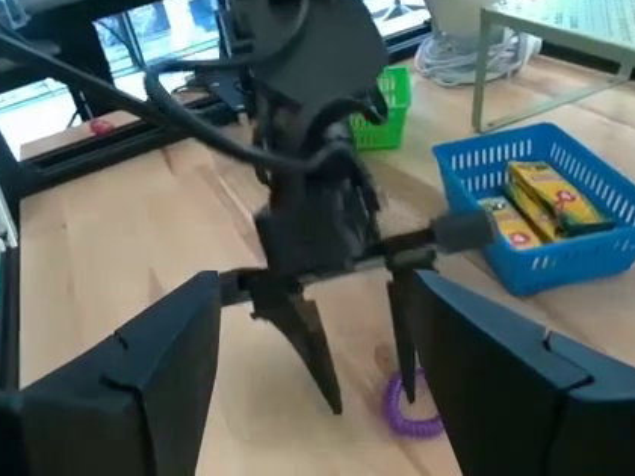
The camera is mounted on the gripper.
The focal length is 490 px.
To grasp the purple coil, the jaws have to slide right.
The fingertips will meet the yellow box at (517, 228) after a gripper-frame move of 18 centimeters right, 10 centimeters down and 26 centimeters forward.
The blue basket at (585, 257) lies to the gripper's right.
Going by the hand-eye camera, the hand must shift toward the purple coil down.
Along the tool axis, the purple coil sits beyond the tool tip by 13 centimeters.
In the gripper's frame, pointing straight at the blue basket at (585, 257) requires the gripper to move down.
